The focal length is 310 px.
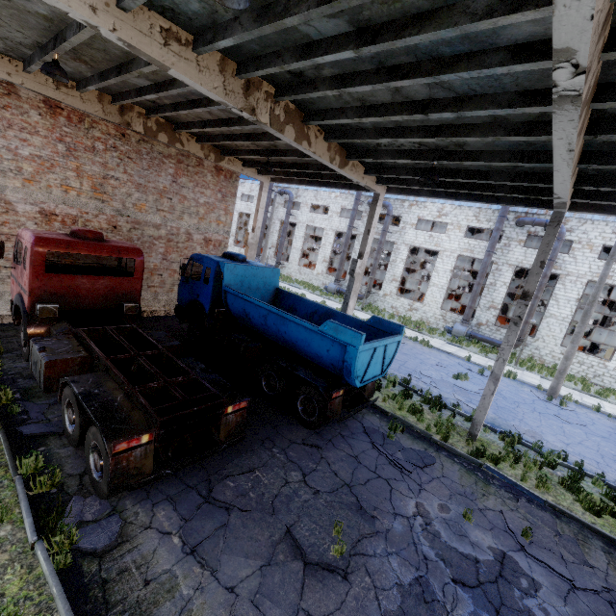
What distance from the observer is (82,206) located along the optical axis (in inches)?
454

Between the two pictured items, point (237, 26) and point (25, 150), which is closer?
point (237, 26)

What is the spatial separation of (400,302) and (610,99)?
26665mm

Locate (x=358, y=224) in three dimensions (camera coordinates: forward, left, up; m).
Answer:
(33.41, -5.48, 9.03)

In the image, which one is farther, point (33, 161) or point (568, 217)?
point (568, 217)

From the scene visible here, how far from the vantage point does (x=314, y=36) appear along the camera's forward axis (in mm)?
5102

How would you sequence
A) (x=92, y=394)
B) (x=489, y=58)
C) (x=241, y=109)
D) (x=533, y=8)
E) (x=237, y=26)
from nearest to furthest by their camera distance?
1. (x=533, y=8)
2. (x=489, y=58)
3. (x=237, y=26)
4. (x=92, y=394)
5. (x=241, y=109)

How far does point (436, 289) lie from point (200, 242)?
21.7 metres

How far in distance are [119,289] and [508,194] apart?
485 inches

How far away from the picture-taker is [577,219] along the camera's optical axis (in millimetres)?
22312

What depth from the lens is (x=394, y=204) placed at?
101 ft

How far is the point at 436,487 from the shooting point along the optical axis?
7711 millimetres

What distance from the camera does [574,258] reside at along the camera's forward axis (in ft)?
73.8

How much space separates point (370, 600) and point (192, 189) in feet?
50.5

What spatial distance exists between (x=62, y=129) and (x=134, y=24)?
25.8 feet

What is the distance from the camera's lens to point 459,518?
6.91 m

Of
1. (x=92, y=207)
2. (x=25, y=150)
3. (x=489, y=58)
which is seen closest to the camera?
(x=489, y=58)

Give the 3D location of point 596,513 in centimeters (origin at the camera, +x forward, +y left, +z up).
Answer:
(800, -749, -534)

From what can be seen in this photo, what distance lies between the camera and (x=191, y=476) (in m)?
6.35

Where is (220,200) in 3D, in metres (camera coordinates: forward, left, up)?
(15.74, 4.45, 5.49)

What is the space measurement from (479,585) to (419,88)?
365 inches

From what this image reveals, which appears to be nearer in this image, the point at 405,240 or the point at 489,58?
the point at 489,58

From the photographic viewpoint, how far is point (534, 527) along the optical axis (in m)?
7.11
